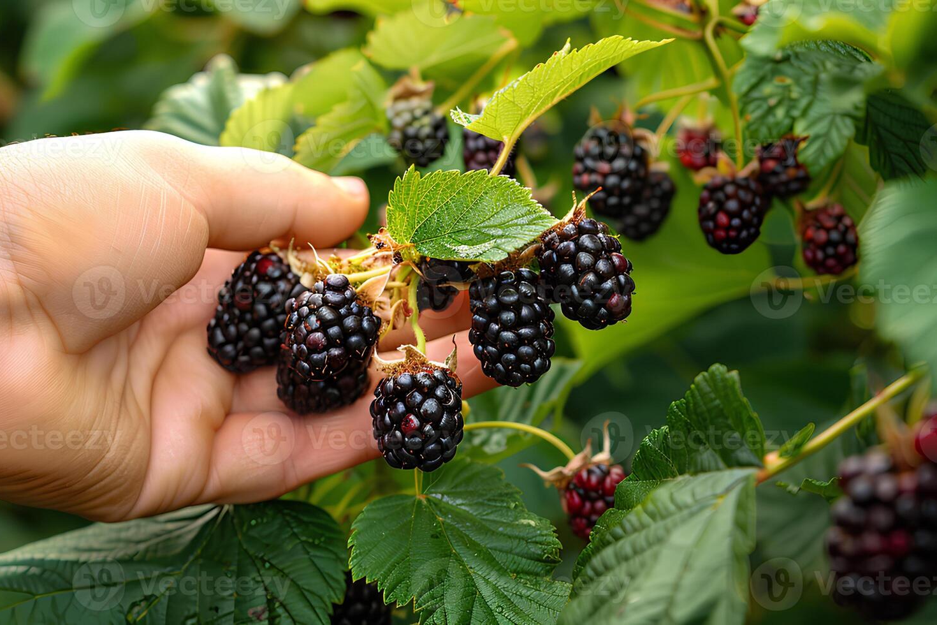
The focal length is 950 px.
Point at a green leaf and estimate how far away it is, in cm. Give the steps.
Location: (548, 85)
Endpoints: (472, 129), (670, 39)
Apparent size = √((670 - 472)² + (129 - 39)²) = 217 px
True size ≈ 6.0 cm
Distance = focal length · true size / apparent size = 950 · 6.0 / 217 = 26.3 cm
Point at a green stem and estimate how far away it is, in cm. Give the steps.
Location: (837, 426)
Endpoints: (756, 478), (923, 371)
Apparent size = √((923 - 756)² + (478 - 371)²) = 198 px
True size ≈ 4.8 cm
Distance = focal length · true size / apparent size = 950 · 4.8 / 198 = 23.0 cm
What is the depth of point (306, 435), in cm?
34.3
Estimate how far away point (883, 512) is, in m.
0.207
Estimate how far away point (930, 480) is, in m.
0.204
